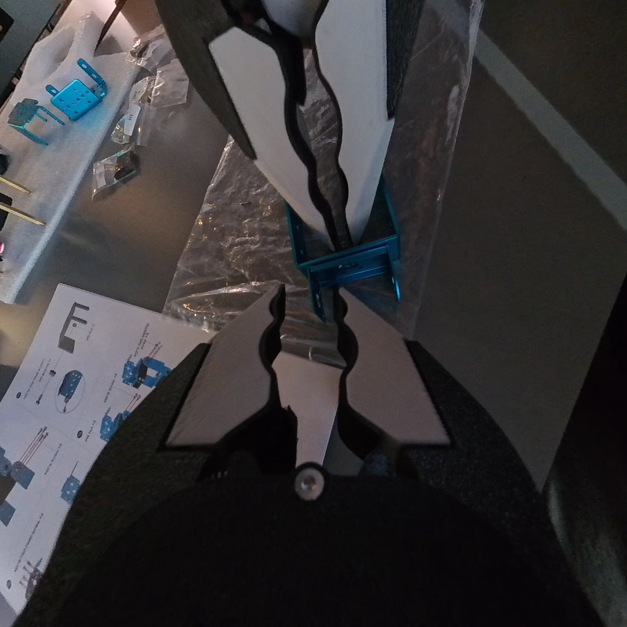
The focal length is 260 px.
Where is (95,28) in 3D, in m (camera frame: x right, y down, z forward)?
(-0.285, -0.372, 0.344)

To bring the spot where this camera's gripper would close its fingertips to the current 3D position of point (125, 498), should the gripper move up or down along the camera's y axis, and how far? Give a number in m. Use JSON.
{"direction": "down", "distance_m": 0.051}

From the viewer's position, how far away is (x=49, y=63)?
0.364 m

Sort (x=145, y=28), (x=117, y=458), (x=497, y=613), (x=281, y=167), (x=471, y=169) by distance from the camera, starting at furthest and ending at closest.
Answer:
(x=145, y=28)
(x=471, y=169)
(x=281, y=167)
(x=117, y=458)
(x=497, y=613)

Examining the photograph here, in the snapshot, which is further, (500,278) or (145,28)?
(145,28)

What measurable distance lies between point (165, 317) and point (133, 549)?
0.177 meters

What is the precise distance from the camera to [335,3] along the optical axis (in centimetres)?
8.7

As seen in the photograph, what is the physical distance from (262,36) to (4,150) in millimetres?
469

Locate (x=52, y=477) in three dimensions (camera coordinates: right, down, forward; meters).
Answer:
(-0.189, 0.118, 0.190)

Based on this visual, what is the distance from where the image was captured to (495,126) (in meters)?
0.151

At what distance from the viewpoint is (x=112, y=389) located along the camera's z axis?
0.642 ft

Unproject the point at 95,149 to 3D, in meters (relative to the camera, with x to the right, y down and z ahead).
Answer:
(-0.238, -0.179, 0.287)

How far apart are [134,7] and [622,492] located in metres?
0.638

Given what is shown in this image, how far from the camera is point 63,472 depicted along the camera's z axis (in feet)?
0.619

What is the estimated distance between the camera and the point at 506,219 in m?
0.137

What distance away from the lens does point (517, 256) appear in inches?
5.17

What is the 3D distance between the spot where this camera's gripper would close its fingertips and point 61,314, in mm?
243

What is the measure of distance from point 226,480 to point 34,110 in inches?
18.15

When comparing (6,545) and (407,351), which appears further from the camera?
(6,545)

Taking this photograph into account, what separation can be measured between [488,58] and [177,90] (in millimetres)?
268

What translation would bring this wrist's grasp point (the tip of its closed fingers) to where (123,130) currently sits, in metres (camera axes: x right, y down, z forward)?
(-0.191, -0.170, 0.112)

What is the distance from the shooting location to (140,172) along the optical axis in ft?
0.826

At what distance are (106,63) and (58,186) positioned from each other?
0.173 m

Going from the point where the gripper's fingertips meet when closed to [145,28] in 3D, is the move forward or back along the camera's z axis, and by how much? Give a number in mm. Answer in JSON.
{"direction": "forward", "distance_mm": 167}

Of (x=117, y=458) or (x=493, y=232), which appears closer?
(x=117, y=458)

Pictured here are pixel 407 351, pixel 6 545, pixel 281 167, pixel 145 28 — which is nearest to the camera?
pixel 407 351

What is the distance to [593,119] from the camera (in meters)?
0.135
